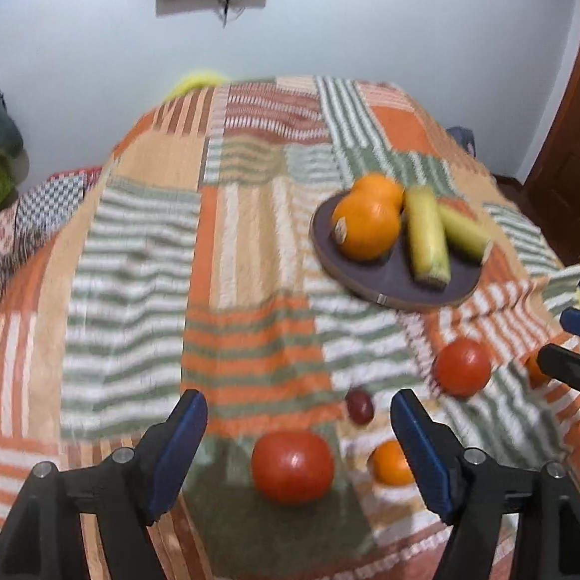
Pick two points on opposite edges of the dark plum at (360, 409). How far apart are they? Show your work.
Physical size ≈ 2.7 cm
Endpoints: (356, 387), (364, 426)
Apparent size = √((364 - 356)² + (426 - 387)²) = 40 px
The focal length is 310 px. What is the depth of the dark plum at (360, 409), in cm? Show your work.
Depth = focal length × physical size / apparent size = 310 × 2.7 / 40 = 20.9 cm
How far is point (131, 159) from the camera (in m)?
0.322
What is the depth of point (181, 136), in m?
0.378
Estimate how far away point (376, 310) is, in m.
0.267
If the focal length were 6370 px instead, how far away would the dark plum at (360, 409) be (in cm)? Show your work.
Depth = focal length × physical size / apparent size = 6370 × 2.7 / 40 = 430.0 cm
